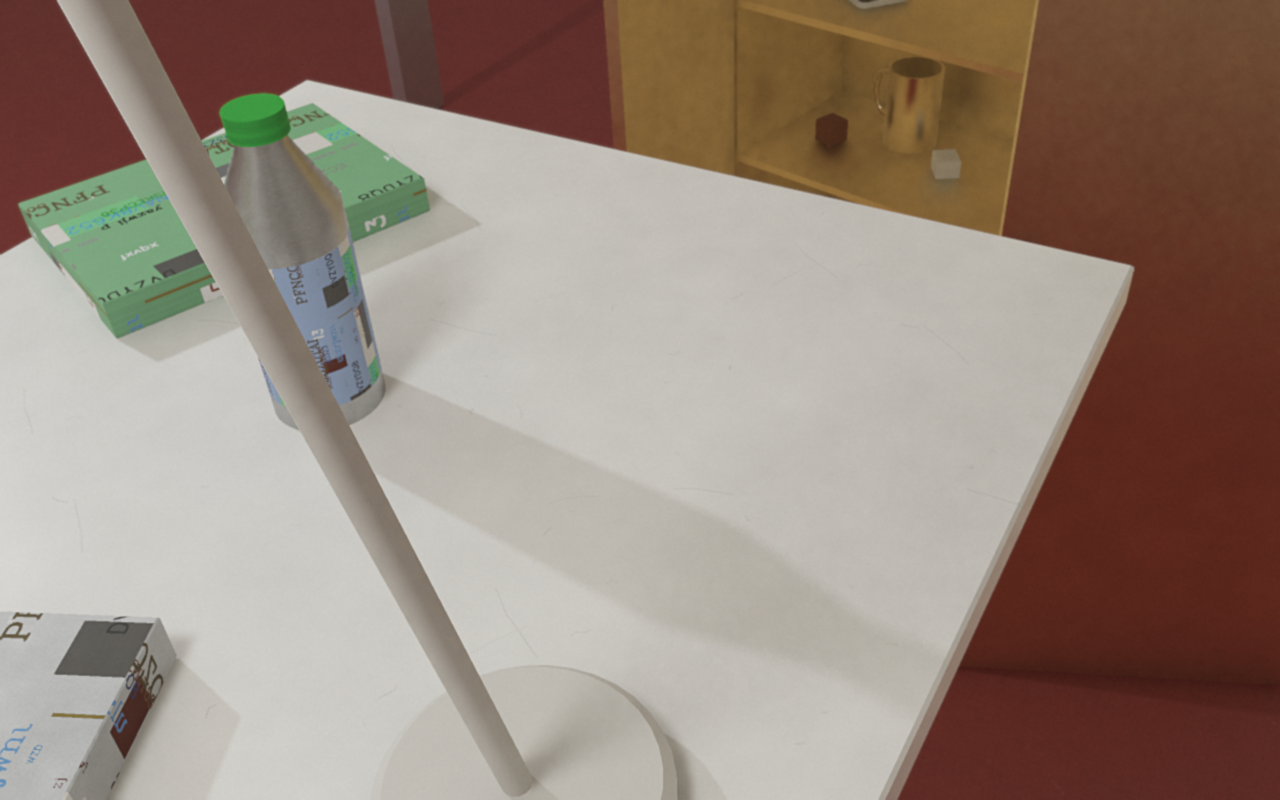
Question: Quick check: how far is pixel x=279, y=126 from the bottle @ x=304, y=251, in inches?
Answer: The segment joining pixel x=279, y=126 and the bottle @ x=304, y=251 has a length of 2.4 inches.

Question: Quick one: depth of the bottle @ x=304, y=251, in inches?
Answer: Seen from the camera, the bottle @ x=304, y=251 lies at a depth of 23.2 inches.

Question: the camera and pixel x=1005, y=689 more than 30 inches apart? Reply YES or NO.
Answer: YES

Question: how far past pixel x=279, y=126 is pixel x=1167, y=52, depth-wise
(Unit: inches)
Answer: Pixel x=1167, y=52 is more remote from the camera than pixel x=279, y=126 by 18.1 inches.

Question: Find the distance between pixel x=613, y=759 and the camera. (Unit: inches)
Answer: From the lens, pixel x=613, y=759 is about 18.2 inches away.

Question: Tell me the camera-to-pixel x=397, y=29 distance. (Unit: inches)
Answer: From the viewpoint of this photo, pixel x=397, y=29 is 107.0 inches away.

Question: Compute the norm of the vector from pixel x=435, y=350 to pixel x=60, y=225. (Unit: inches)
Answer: Taking depth into account, pixel x=435, y=350 and pixel x=60, y=225 are 11.3 inches apart.

